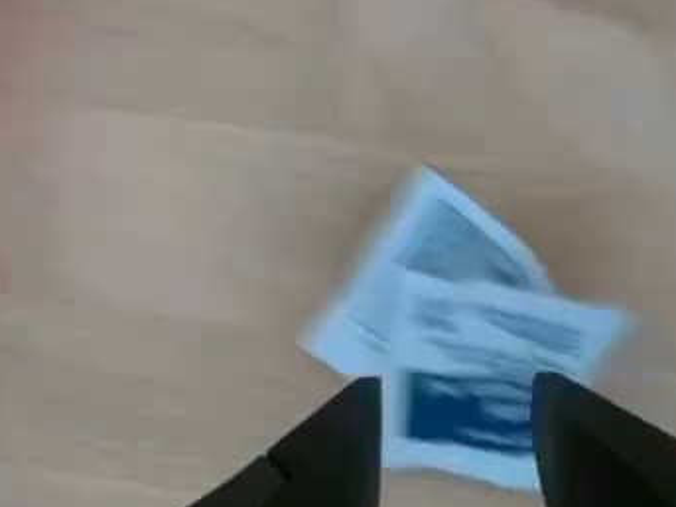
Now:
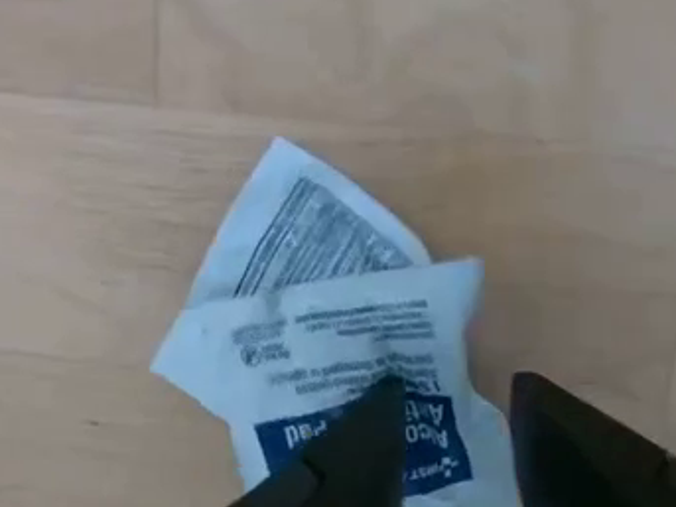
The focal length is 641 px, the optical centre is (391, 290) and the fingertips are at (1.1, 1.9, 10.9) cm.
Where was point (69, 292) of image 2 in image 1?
[247, 277]
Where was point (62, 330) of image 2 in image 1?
[239, 306]
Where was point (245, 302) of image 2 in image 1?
[390, 292]
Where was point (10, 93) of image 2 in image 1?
[213, 123]
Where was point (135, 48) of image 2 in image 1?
[318, 91]
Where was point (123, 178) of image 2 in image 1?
[298, 191]
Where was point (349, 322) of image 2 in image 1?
[466, 315]
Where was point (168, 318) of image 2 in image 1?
[325, 301]
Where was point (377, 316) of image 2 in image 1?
[489, 311]
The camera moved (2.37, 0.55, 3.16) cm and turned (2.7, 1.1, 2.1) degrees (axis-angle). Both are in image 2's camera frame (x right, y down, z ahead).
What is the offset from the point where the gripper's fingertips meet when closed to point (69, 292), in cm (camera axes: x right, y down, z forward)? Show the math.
Match in image 1: (247, 277)
Lens distortion: small
Without the rotation = (247, 277) rotated by (-2.7, -1.1, -2.1) degrees = (234, 313)
Shift in x = 234 − 69 = 165 px
Pixels from centre = 234 − 391 = -157 px
Depth = (focal length × move right − pixels from centre × move ahead) ÷ shift = (641 × 2.37 − (-157) × 3.16) ÷ 165 = (1519.17 − (-496.12)) ÷ 165 = 2015.29 ÷ 165 = 12.2 cm
Right of the camera = (x − centre x) × depth ÷ focal length = (69 − 391) × 12.2 ÷ 641 = -6.1 cm
Down from the camera = (y − centre y) × depth ÷ focal length = (292 − 290) × 12.2 ÷ 641 = 0.0 cm
From the fingertips = (right, down, depth) − fingertips = (-6.1, 0.0, 12.2) − (1.1, 1.9, 10.9) = (-7.2, -1.9, 1.3) cm
If I closed now, would that point be between the fingertips? no
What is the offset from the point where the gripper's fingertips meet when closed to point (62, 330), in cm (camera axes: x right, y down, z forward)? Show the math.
Match in image 1: (239, 306)
Lens distortion: small
Without the rotation = (239, 306) rotated by (-2.7, -1.1, -2.1) degrees = (227, 342)
Shift in x = 227 − 62 = 165 px
Pixels from centre = 227 − 391 = -164 px
Depth = (focal length × move right − pixels from centre × move ahead) ÷ shift = (641 × 2.37 − (-164) × 3.16) ÷ 165 = (1519.17 − (-518.24)) ÷ 165 = 2037.41 ÷ 165 = 12.3 cm
Right of the camera = (x − centre x) × depth ÷ focal length = (62 − 391) × 12.3 ÷ 641 = -6.3 cm
Down from the camera = (y − centre y) × depth ÷ focal length = (330 − 290) × 12.3 ÷ 641 = 0.8 cm
From the fingertips = (right, down, depth) − fingertips = (-6.3, 0.8, 12.3) − (1.1, 1.9, 10.9) = (-7.4, -1.1, 1.4) cm
If I closed now, would that point be between the fingertips? no
